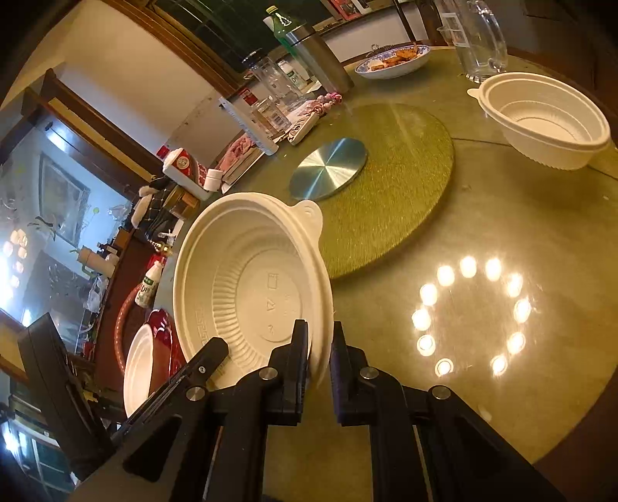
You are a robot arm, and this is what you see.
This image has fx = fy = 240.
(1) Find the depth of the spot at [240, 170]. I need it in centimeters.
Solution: 47.8cm
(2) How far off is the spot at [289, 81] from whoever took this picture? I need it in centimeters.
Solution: 47.9cm
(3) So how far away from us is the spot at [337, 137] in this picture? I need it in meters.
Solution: 0.334m
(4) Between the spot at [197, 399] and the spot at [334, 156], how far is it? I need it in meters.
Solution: 0.319m
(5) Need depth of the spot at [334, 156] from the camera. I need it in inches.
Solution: 12.0in
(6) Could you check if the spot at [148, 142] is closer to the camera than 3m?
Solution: yes
